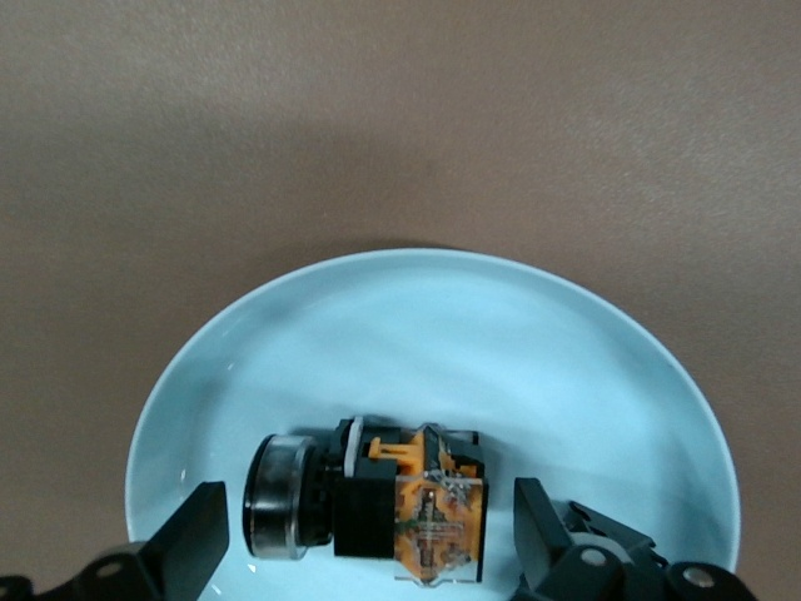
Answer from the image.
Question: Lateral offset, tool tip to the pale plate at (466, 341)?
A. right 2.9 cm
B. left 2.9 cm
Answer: A. right 2.9 cm

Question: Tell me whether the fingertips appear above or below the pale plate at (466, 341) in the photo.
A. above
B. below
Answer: B. below

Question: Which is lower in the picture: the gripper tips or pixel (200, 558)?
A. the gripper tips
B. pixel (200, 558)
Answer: B. pixel (200, 558)

